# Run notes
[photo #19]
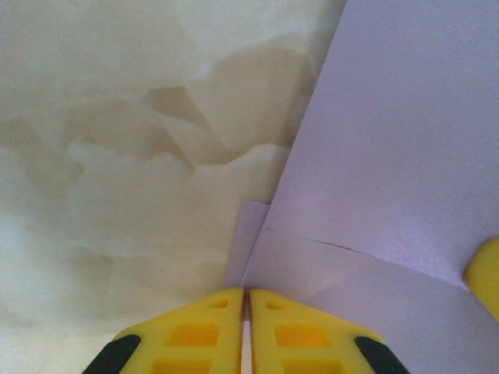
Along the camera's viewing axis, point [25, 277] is 81 mm out.
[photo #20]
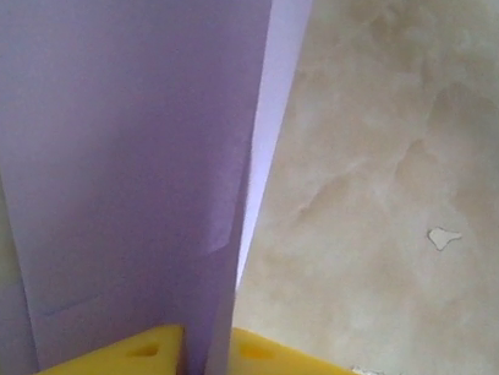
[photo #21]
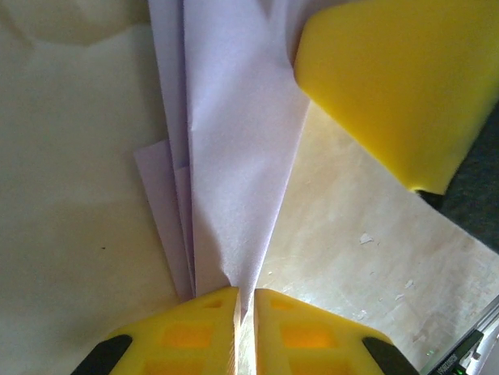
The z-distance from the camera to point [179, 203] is 74 mm.
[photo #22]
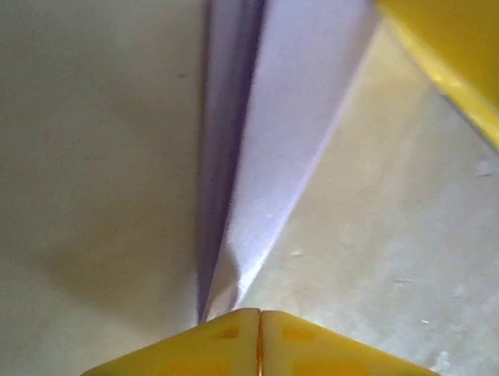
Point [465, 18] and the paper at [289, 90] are 30 mm apart.
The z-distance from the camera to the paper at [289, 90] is 80 mm.
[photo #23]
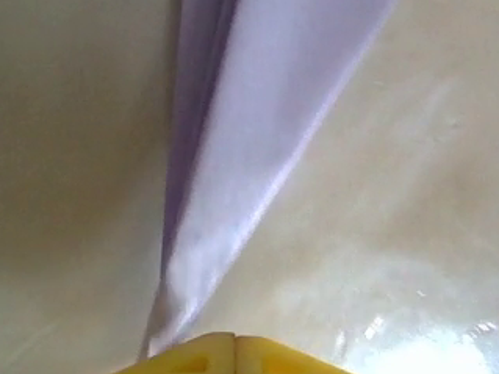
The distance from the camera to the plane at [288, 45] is 84 mm.
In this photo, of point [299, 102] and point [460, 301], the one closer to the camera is point [299, 102].
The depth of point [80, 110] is 76 mm.
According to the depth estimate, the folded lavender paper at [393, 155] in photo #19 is 87 mm from the camera.
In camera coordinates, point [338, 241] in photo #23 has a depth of 111 mm.
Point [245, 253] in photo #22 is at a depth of 93 mm.
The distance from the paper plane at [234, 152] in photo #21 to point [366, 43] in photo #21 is 35 mm.
